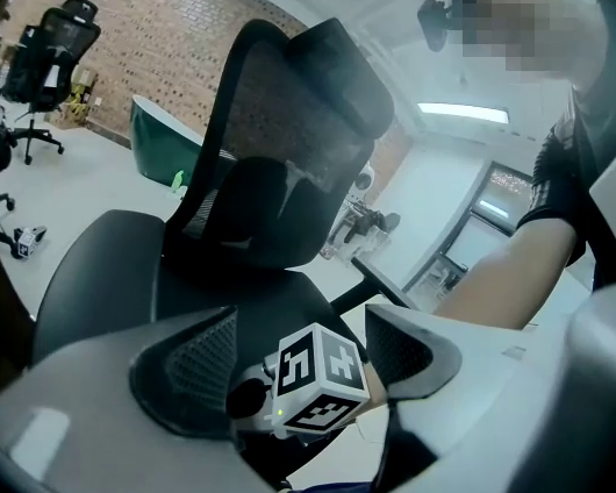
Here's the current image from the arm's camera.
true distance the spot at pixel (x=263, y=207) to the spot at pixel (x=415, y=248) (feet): 8.4
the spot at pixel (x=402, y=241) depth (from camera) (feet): 8.3
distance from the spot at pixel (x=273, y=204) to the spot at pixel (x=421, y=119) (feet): 10.9
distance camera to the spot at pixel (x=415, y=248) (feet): 7.7
